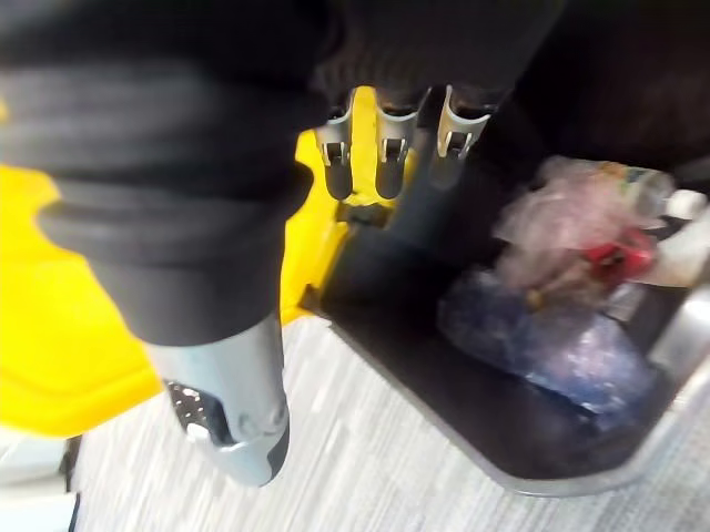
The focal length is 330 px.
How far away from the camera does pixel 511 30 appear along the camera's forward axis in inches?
2.21

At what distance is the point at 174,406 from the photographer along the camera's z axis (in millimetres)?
65

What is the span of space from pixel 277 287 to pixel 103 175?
3.3cm

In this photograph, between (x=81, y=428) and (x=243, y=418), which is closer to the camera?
(x=243, y=418)

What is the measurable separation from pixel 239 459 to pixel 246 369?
0.022 m

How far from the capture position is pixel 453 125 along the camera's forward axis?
15.1 cm

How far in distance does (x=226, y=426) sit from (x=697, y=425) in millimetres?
336

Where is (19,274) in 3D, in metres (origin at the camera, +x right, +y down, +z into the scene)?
(-0.179, -0.002, 0.181)

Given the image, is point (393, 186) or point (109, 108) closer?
point (109, 108)

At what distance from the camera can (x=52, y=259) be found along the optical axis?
0.186 metres

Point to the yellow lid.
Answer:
(44, 333)

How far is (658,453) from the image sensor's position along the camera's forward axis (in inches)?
5.72

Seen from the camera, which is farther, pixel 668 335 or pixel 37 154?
pixel 668 335

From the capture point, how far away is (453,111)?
0.457ft

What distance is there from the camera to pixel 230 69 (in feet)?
0.130

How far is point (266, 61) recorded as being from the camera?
0.042 m

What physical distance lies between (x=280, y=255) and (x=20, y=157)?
37 mm

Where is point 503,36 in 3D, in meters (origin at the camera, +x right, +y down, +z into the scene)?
(0.027, -0.041, 0.057)
